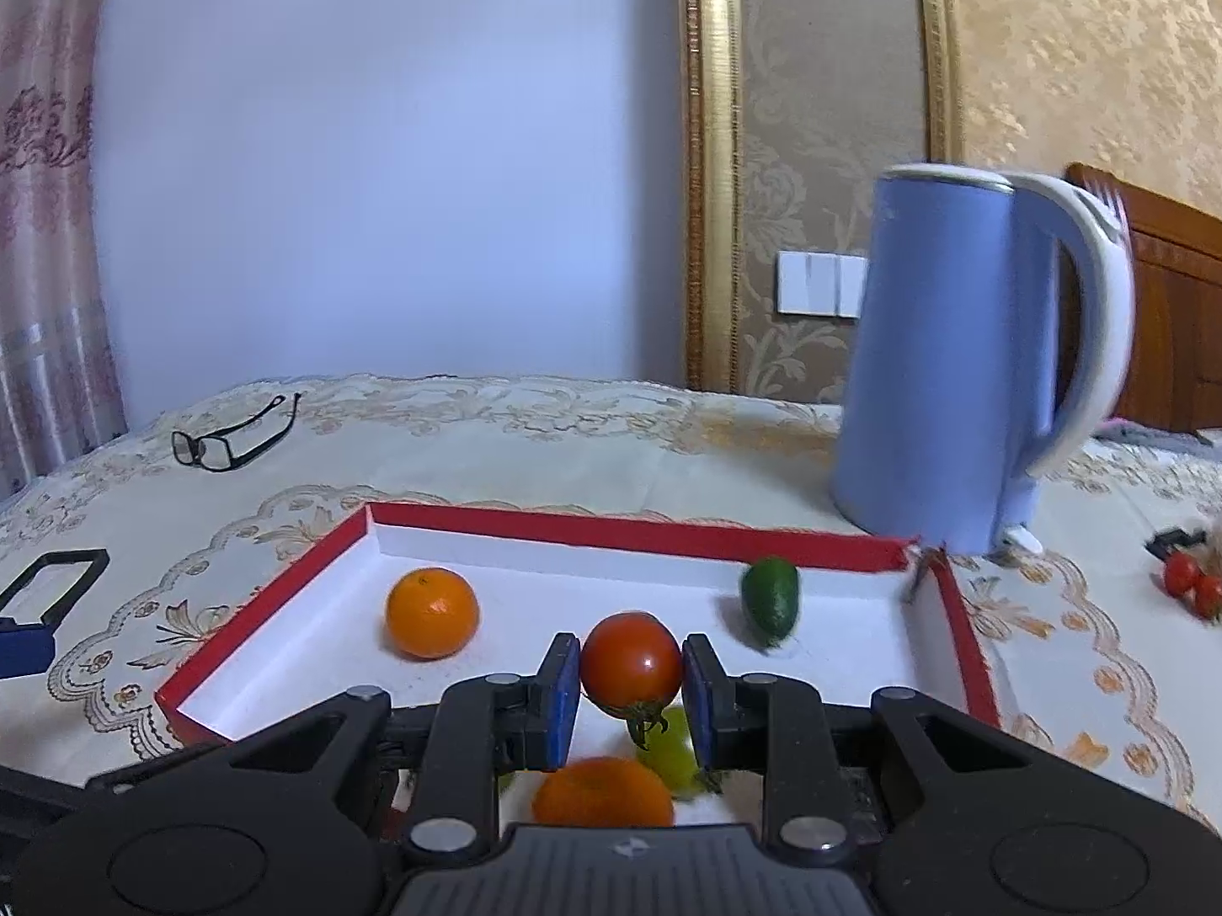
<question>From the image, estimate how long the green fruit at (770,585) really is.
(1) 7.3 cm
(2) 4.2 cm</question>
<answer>(2)</answer>
